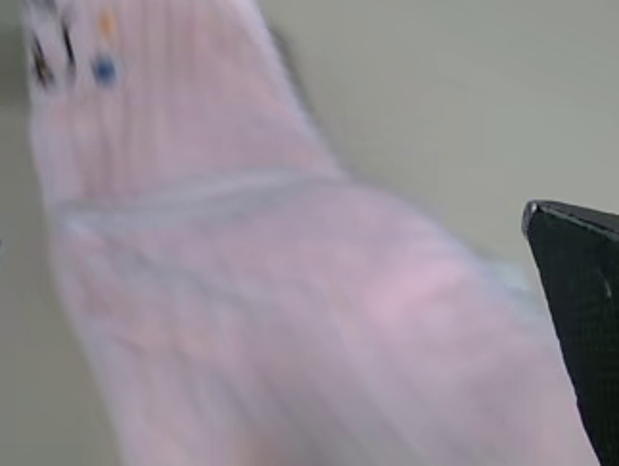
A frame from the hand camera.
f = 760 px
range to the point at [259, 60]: 33.9 cm
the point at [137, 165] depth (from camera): 30.3 cm
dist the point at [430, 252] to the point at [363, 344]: 4.8 cm
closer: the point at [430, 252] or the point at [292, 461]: the point at [292, 461]
